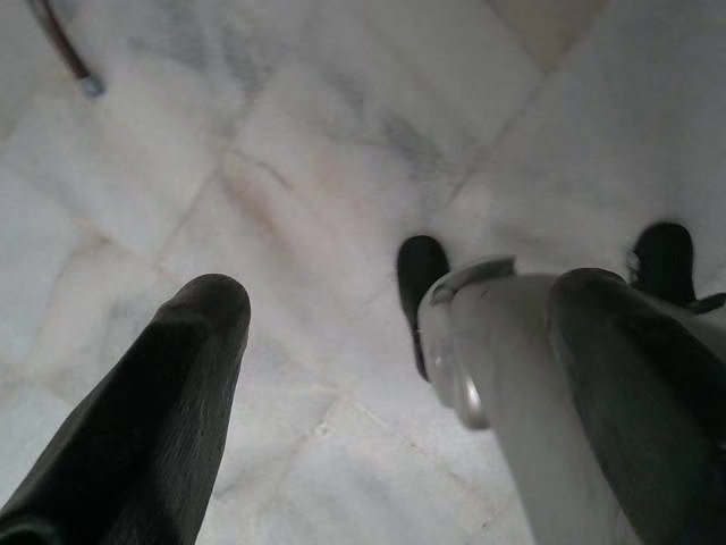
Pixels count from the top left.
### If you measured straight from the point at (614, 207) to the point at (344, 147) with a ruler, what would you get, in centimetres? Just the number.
33.3

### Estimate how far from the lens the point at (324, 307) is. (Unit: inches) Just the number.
23.1

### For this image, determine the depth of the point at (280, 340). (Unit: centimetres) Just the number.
59.7

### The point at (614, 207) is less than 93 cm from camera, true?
yes

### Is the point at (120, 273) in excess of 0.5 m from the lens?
yes

